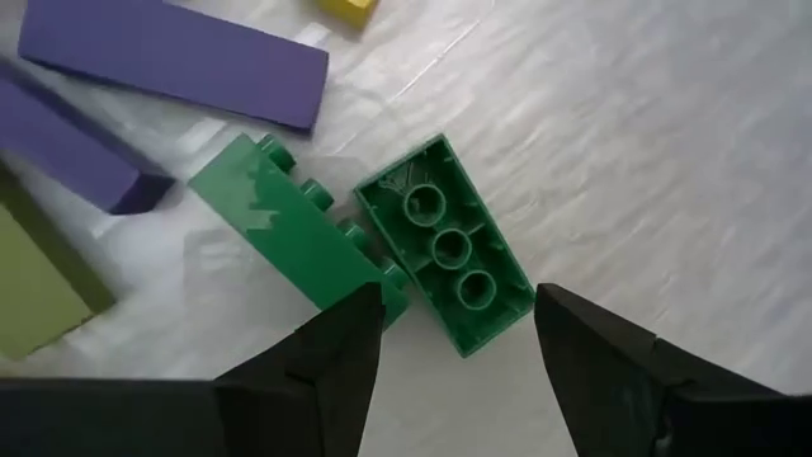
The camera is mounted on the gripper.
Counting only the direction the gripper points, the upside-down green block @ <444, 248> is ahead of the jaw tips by 2.6 cm.
